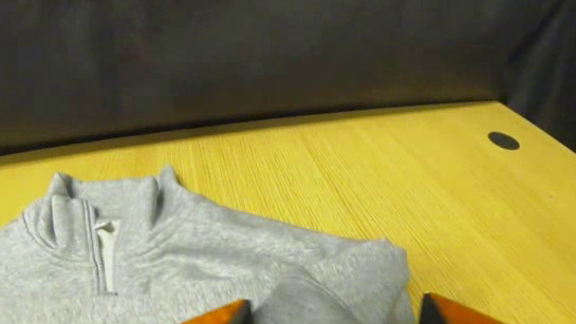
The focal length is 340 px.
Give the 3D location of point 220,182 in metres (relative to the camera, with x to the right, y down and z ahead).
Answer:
(-0.068, 0.023, 0.331)

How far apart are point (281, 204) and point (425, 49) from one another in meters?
0.312

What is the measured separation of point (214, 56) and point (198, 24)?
0.154ft

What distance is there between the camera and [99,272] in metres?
0.209

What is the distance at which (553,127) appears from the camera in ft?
1.585

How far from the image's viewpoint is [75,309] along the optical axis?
178mm

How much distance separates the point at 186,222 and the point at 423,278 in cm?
19.7

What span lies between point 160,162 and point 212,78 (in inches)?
4.91

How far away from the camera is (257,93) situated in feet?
1.354

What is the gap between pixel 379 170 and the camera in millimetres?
354

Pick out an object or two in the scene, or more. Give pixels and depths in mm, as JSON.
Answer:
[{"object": "yellow wooden worktop", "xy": [560, 240], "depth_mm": 255}, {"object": "zip collar", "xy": [108, 271], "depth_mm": 212}]

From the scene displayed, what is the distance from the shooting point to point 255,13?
34.6 cm

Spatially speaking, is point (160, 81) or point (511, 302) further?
point (160, 81)

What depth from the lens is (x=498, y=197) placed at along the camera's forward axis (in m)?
0.315

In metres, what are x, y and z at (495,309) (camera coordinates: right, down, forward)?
(0.155, 0.133, 0.202)

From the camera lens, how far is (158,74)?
0.355m

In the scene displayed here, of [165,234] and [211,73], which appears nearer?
[165,234]
